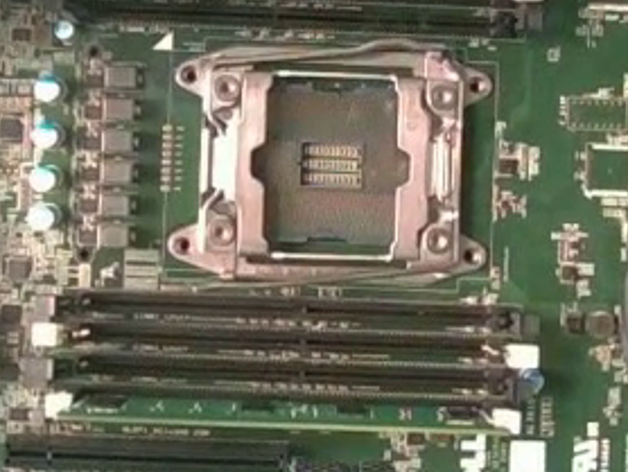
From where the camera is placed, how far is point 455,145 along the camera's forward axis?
28.7 centimetres

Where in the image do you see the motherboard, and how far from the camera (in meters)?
(602, 172), 0.294 meters

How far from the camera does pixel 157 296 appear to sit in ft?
0.956

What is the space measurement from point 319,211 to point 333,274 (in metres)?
0.021

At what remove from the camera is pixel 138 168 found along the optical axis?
0.954 ft

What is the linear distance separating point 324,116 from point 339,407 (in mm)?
95

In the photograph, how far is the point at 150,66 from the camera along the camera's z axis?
0.948ft

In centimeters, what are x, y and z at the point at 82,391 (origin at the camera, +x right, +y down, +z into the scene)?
(-7.4, 4.9, 28.7)

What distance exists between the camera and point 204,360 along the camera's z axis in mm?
293

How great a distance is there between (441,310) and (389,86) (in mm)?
75

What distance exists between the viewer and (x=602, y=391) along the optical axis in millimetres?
298

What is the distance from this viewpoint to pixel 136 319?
29.1cm

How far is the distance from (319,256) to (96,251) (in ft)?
0.240

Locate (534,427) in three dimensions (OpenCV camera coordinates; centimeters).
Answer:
(7.2, 6.3, 29.8)

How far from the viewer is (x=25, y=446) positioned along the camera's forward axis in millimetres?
288
